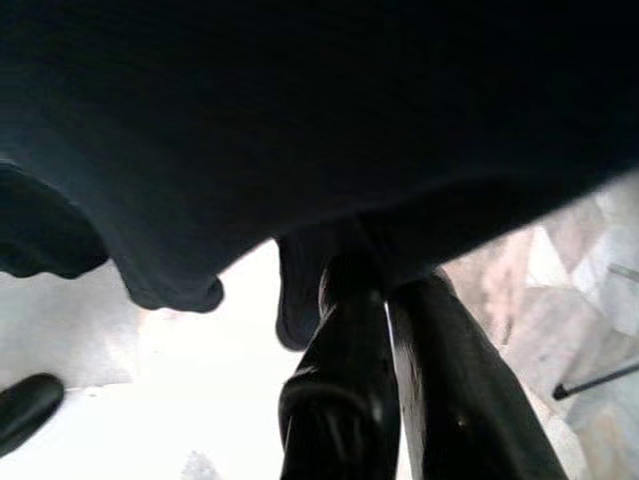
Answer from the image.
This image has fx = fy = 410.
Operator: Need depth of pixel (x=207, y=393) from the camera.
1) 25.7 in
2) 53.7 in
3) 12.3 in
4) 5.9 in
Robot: 1
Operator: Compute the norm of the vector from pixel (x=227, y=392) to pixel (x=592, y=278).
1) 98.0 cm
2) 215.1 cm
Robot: 1
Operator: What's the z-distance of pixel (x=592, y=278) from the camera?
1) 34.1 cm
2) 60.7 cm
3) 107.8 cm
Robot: 3
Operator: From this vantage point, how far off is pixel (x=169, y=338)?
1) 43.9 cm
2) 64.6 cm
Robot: 2
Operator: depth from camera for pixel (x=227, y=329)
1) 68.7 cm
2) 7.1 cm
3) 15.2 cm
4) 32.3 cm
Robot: 1
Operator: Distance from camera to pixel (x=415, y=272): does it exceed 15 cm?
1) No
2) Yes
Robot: 1
